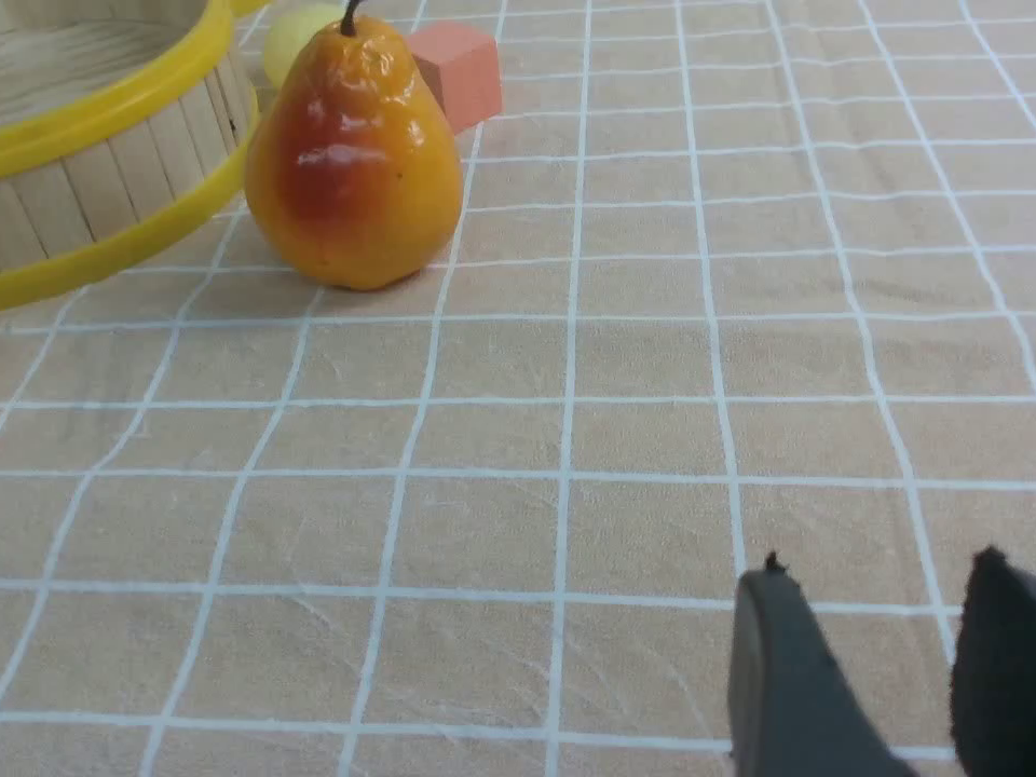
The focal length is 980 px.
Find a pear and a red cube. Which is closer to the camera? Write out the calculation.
Pear: at (354, 165), depth ≈ 32.6 cm
Red cube: at (454, 50), depth ≈ 44.3 cm
Compare the depths: 32.6 < 44.3
Answer: pear
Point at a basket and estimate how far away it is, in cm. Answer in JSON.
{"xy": [18, 131], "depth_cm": 34.8}
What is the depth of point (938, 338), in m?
0.319
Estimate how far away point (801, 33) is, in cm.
50.2
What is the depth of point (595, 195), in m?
0.408
